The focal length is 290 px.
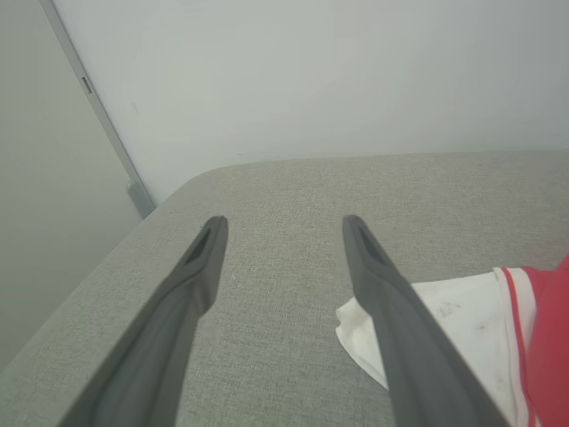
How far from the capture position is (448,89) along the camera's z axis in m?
0.503

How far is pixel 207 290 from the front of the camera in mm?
83

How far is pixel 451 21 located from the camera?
0.443 meters

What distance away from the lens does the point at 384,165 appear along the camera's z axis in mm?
395

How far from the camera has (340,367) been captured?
0.614ft

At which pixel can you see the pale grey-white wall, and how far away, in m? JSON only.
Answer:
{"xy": [332, 71], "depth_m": 0.541}

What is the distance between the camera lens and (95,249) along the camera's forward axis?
73.9 centimetres

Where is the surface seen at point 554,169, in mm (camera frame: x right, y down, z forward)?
(300, -49, 303)

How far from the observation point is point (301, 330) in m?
0.213

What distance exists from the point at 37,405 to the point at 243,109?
57.3 cm

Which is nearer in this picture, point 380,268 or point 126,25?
point 380,268

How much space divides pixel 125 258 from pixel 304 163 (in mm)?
277

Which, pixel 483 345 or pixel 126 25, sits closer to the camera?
pixel 483 345

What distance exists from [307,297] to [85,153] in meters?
0.711

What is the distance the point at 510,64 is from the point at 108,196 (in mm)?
916

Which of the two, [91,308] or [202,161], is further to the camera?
[202,161]

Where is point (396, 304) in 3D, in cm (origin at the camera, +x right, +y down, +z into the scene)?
(2.6, 2.1, 6.8)

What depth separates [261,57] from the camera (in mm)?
562
